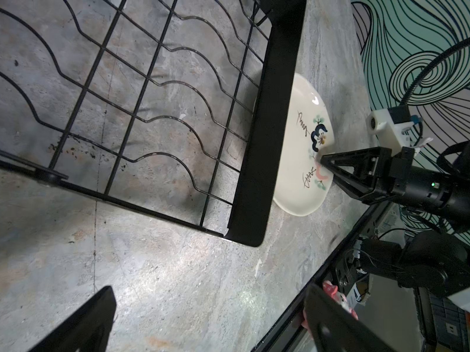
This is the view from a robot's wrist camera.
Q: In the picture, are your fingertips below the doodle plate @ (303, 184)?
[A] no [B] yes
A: B
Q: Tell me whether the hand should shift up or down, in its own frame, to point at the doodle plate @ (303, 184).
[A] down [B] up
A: A
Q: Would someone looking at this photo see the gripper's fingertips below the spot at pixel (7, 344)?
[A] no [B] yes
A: A
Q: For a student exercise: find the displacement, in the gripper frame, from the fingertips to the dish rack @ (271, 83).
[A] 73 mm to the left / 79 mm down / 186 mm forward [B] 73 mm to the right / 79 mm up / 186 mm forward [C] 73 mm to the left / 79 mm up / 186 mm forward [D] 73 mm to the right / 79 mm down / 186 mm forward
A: B
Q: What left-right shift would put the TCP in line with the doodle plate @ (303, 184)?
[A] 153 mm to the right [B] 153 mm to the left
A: A
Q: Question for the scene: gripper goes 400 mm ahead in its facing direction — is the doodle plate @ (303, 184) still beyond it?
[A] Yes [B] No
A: B
